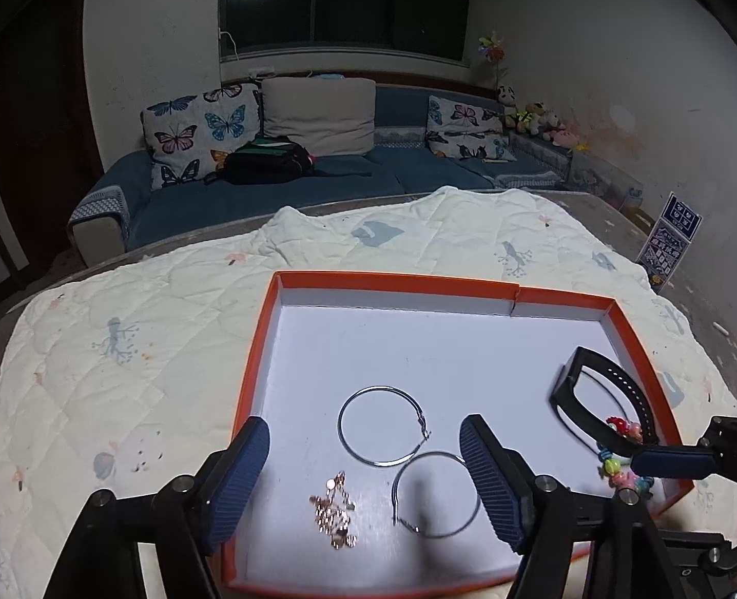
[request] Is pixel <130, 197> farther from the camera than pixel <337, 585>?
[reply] yes
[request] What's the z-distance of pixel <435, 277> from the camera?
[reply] It's 221 mm away.
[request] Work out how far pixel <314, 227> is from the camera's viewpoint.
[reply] Pixel <314, 227> sits about 305 mm away.
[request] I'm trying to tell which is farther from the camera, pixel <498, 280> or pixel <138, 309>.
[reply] It's pixel <498, 280>.
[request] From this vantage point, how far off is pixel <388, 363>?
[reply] Maybe 198 mm.
